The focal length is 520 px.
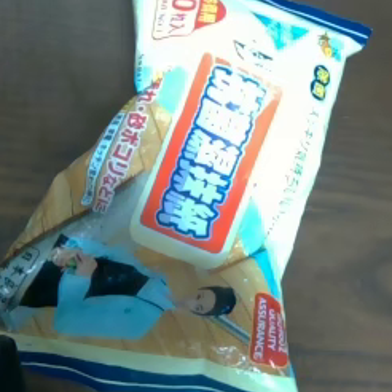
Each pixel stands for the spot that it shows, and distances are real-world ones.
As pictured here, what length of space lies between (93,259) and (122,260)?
12 millimetres

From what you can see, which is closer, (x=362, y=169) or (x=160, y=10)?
(x=160, y=10)

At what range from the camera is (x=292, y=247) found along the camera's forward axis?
264mm

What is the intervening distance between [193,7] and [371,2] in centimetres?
17.3

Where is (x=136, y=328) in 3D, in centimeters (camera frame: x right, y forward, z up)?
(-2.2, 20.2, -5.0)

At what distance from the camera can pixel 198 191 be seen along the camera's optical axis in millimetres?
228

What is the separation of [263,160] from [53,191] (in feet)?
0.299

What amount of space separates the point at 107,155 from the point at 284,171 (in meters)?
0.080

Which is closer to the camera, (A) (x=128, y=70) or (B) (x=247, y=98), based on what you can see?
(B) (x=247, y=98)

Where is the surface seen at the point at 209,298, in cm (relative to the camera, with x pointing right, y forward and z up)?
(0.6, 21.1, -4.1)

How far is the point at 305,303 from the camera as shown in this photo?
25.4 cm

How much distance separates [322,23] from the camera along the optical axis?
0.269 m

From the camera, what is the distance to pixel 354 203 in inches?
11.10

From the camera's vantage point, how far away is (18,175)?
0.841ft

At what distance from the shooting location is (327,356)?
9.64 inches

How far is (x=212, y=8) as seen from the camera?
0.791ft

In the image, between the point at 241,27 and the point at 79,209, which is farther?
the point at 241,27
